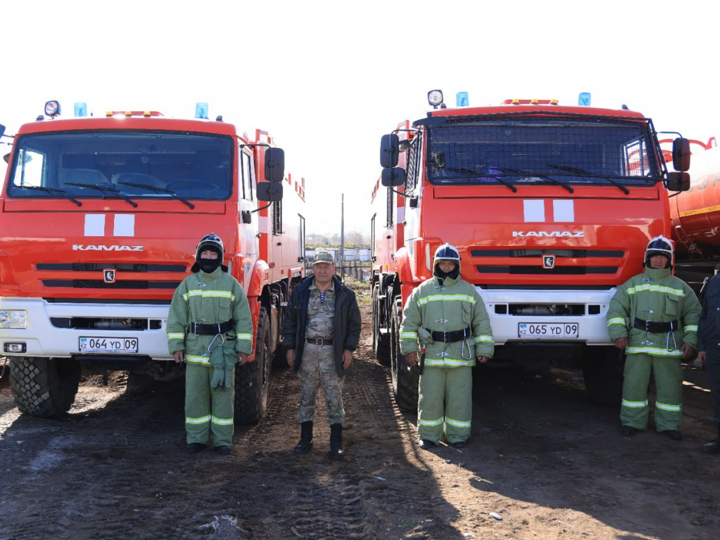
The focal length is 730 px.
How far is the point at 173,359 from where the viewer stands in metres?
5.92

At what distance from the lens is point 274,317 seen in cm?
822

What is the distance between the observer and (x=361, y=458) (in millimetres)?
5729

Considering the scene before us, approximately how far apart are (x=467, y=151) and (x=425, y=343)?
1866 millimetres

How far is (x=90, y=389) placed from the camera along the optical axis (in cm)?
870

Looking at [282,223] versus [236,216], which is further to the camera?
[282,223]

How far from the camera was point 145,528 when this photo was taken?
4043 millimetres

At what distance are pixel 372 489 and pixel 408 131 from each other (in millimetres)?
3775

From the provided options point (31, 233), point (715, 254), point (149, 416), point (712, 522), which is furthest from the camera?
point (715, 254)

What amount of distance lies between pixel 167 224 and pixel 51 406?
2193mm

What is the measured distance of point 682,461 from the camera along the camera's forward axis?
18.5ft

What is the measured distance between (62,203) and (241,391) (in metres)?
2.26

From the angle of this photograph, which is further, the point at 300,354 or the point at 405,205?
the point at 405,205

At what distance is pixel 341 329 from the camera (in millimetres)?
5897

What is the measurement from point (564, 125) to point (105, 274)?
428 centimetres

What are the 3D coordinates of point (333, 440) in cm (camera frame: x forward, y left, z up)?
(584, 21, -136)

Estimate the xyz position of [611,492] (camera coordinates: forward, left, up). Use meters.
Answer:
(4.90, -1.64, -1.46)

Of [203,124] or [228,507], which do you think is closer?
[228,507]

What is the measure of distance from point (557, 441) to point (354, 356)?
5731 millimetres

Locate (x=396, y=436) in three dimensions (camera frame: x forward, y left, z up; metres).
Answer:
(6.45, -0.32, -1.46)

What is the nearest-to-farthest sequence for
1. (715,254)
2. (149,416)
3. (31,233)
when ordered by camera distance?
(31,233) → (149,416) → (715,254)

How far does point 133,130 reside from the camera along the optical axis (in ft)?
20.7

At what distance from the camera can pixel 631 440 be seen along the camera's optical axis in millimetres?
6291
